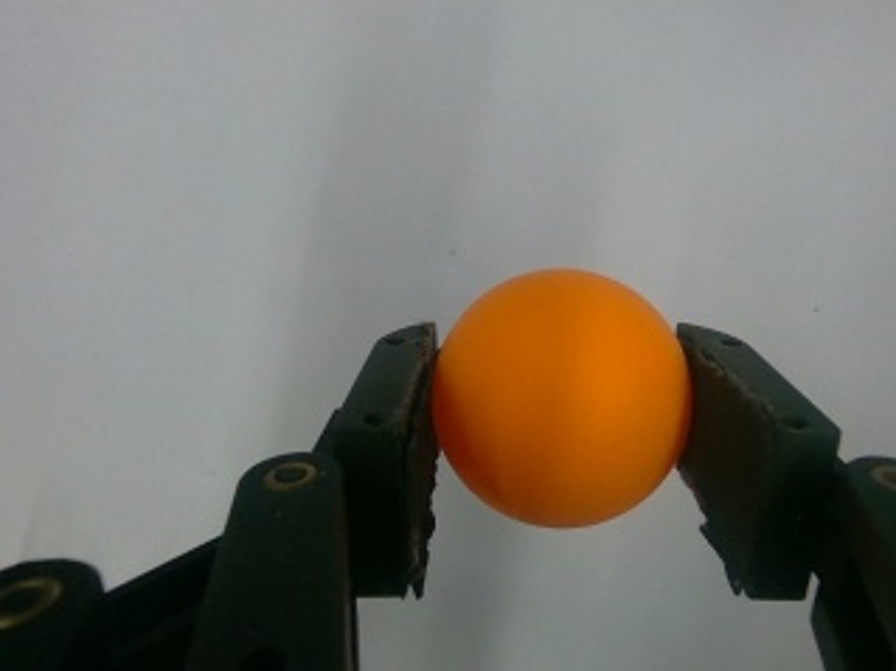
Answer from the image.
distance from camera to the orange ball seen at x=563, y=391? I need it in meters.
Approximately 0.074 meters.

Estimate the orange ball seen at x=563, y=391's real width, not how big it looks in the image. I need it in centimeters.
That'd be about 3.5 centimeters.

